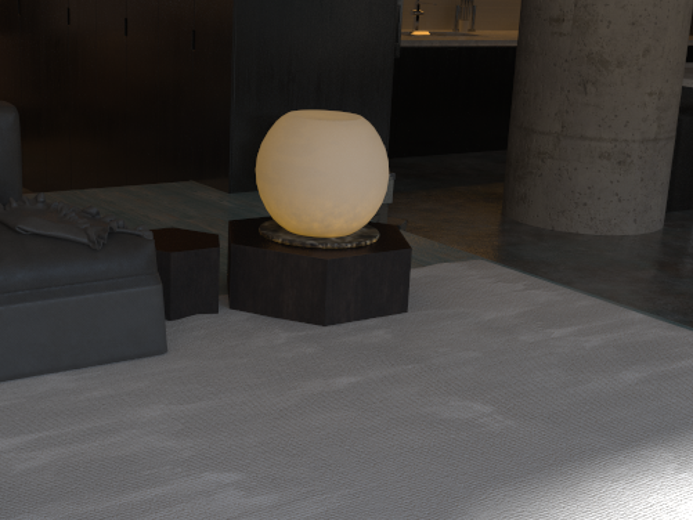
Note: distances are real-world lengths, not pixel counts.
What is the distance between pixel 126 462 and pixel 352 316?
4.42ft

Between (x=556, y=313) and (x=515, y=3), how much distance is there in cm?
808

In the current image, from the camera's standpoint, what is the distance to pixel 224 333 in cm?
391

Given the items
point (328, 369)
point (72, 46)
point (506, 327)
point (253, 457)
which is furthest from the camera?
point (72, 46)

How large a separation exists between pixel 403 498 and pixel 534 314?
1.65m

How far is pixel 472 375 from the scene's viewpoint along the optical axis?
12.0ft

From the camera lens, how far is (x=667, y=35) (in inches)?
298

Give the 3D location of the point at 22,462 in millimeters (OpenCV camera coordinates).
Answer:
(-766, 480, 2889)

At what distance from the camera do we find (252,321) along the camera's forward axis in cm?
406

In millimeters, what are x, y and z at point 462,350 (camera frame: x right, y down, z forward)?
(369, 288, 3876)

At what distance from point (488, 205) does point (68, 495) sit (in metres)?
6.05

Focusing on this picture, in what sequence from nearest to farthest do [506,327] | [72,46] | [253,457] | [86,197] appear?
[253,457] < [506,327] < [86,197] < [72,46]

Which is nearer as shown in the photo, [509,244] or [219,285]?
[219,285]

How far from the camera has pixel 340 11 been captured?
6.28m

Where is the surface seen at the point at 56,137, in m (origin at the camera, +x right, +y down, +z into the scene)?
(-1.80, -0.76, 7.70)

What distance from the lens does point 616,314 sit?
4.38m

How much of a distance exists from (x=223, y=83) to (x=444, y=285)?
6.44 ft

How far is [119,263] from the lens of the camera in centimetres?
355

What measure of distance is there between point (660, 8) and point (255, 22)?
2.80 metres

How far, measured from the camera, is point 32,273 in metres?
3.40

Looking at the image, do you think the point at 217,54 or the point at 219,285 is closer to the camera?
the point at 219,285

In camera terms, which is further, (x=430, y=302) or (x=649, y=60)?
(x=649, y=60)

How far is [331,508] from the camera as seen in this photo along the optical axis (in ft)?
8.99
